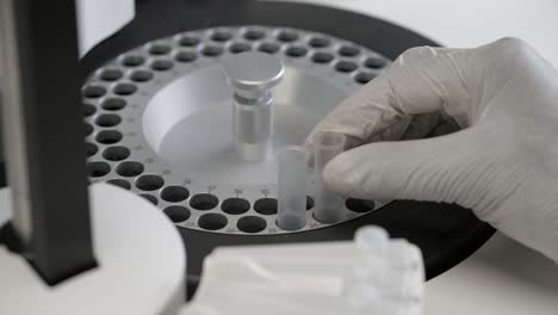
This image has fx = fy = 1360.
the metal knob actual length	6.7cm
the test tube at (321, 192) grip opening	1.7cm
